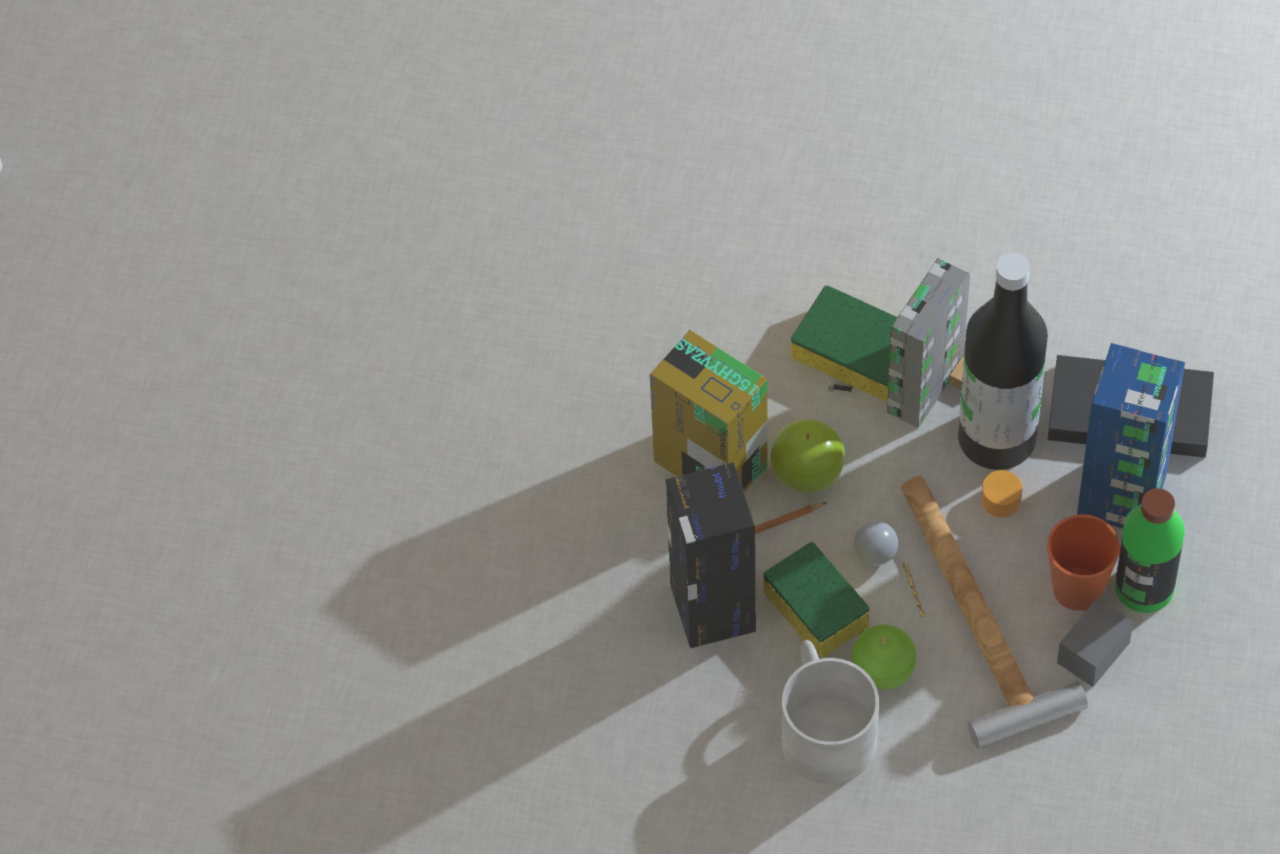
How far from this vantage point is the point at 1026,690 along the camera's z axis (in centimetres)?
372.9

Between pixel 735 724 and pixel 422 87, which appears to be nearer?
pixel 735 724

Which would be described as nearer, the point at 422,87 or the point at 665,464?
the point at 665,464

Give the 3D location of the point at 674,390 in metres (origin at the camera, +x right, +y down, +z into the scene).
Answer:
(0.032, -0.034, 3.745)

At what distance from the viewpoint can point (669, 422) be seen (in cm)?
380.4

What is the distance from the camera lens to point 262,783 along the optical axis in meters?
3.73

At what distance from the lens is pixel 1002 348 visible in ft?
12.16

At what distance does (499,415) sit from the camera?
3.92 metres

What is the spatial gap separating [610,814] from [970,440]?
20.07 inches

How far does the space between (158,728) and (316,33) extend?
810 millimetres

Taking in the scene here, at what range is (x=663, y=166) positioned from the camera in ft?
13.35

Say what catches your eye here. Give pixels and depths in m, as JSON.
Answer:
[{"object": "sponge", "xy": [816, 599], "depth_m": 3.766}, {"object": "bottle", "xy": [1150, 553], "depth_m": 3.697}]

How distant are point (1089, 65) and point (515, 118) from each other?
0.59 m

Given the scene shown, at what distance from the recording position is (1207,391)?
3.89 m

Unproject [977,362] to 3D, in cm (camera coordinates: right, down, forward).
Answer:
(31.3, -6.0, 373.2)

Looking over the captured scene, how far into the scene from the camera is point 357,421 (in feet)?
12.88

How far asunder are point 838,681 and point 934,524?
200mm
